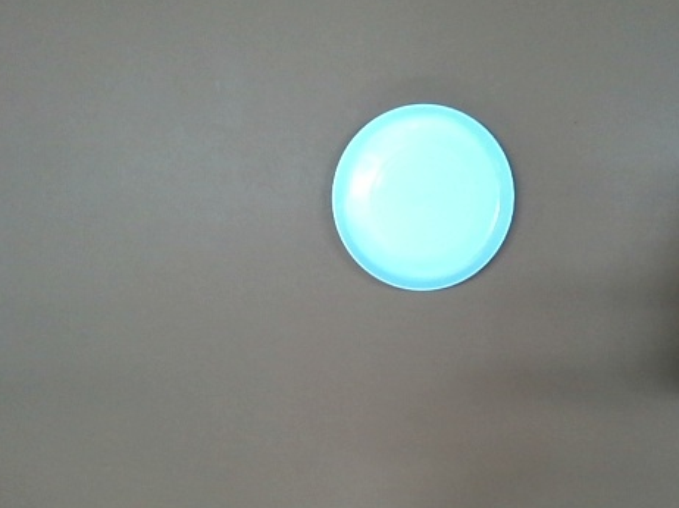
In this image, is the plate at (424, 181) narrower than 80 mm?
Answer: no
